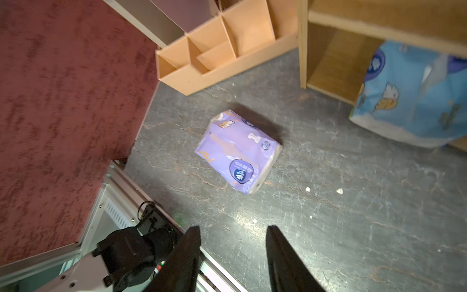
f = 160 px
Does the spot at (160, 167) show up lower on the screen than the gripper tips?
no
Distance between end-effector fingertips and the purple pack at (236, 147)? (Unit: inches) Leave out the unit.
7.7
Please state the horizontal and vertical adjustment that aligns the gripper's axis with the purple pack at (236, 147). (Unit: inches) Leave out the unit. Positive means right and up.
0.3, -1.8
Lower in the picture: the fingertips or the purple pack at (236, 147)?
the fingertips
